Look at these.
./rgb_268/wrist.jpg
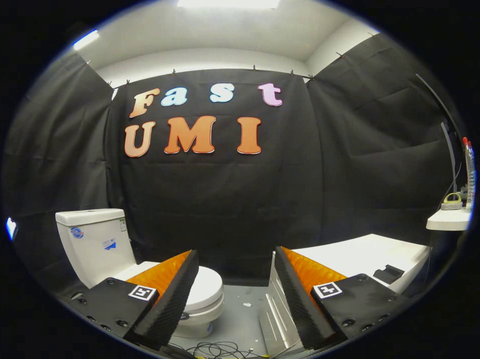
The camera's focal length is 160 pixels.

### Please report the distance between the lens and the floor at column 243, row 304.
Around 61.2 cm

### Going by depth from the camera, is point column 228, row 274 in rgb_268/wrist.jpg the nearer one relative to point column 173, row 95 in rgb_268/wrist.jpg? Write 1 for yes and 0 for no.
1

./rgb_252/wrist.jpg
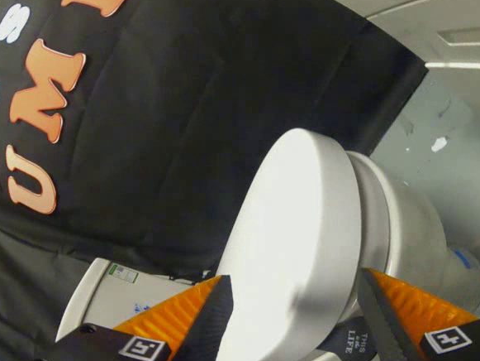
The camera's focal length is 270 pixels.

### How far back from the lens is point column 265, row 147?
Around 93.3 cm

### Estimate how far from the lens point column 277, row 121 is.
Around 88.5 cm

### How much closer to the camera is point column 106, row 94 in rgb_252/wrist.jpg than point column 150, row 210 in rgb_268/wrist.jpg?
27.1 cm

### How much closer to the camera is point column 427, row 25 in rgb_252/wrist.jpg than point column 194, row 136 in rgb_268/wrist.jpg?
97.1 cm

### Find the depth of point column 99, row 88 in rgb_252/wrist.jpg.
Around 81.8 cm

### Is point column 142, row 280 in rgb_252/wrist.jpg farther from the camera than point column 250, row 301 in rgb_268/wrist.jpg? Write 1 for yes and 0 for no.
0

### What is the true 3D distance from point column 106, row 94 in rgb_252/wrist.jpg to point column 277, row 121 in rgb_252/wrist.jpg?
Around 62.0 cm

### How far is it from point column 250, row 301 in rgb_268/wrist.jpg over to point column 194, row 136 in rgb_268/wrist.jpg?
Around 129.0 cm

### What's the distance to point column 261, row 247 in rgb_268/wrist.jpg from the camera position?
Around 104.2 cm

